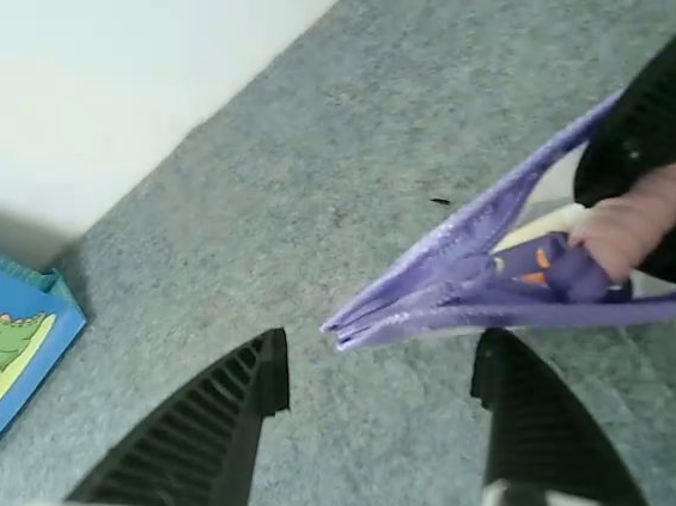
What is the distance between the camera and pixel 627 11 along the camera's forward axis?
1.060 feet

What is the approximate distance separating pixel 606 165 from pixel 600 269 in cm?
2.1

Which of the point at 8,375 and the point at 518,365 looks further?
the point at 8,375

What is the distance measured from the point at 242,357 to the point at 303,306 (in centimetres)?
24.0

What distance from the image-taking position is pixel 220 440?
9.4cm

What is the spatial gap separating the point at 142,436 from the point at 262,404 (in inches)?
1.20

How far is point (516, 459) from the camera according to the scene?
88 millimetres

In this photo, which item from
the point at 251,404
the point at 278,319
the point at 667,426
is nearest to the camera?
the point at 251,404

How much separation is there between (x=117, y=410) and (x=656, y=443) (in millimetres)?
349

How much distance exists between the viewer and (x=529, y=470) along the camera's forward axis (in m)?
0.09

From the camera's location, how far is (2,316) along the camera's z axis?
0.44 m

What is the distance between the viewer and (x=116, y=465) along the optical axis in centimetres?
8.7

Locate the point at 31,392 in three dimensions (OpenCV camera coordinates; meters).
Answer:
(-0.262, 0.120, 0.458)

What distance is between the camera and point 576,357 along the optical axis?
11.18 inches

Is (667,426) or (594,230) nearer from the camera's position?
(594,230)

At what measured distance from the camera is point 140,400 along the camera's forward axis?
403mm

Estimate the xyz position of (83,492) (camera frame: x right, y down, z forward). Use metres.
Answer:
(-0.038, 0.036, 0.080)

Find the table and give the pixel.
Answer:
(335, 142)
